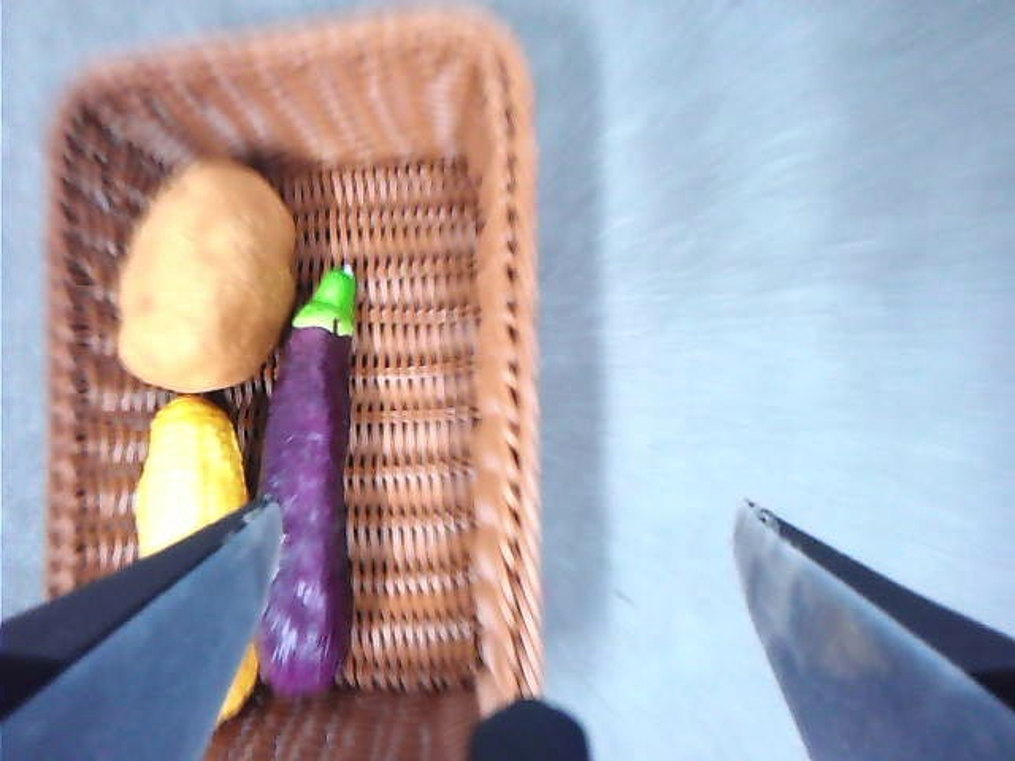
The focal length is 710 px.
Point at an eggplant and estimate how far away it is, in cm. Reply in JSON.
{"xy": [311, 490], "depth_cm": 26.4}
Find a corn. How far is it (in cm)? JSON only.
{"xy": [187, 478], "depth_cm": 27.3}
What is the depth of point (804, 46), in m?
0.287
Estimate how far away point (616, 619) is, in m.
0.087
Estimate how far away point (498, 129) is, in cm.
24.6
